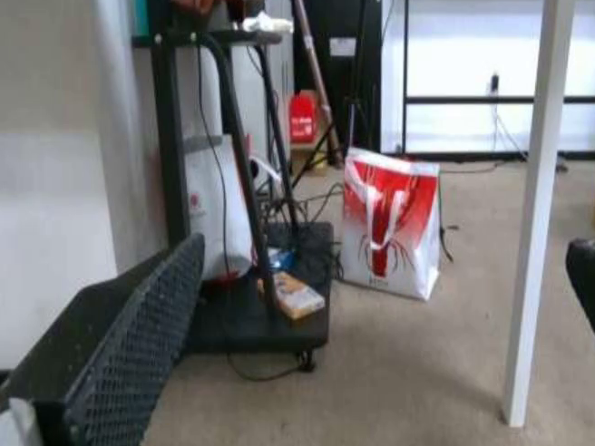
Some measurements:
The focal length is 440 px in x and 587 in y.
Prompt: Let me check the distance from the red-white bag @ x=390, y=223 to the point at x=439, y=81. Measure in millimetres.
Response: It comes to 1820 mm.

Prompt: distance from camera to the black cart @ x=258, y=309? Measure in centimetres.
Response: Looks like 114.4 cm.

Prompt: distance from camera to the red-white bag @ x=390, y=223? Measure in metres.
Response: 1.297 m, roughly.

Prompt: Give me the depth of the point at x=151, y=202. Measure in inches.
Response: Depth: 44.0 in.

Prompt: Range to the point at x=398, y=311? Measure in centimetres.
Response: Maybe 127.3 cm.

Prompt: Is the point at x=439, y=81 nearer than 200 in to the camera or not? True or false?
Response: true

